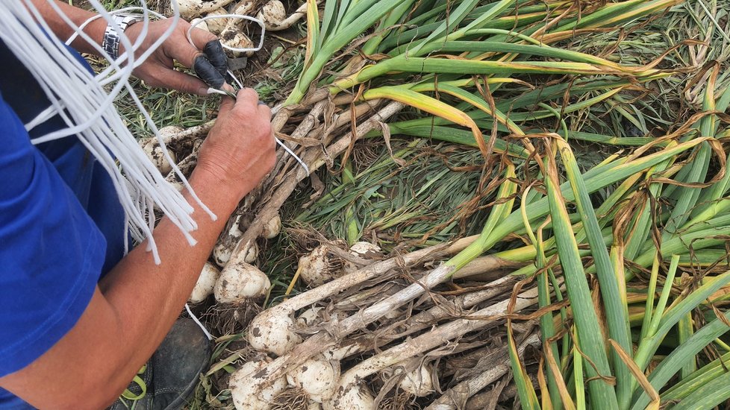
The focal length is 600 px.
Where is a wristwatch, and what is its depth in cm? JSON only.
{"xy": [116, 35], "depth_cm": 58.8}
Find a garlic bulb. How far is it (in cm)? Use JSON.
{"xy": [240, 283], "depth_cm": 67.4}
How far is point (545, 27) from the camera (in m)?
0.690
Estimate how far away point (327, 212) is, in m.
0.749
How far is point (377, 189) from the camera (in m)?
0.753
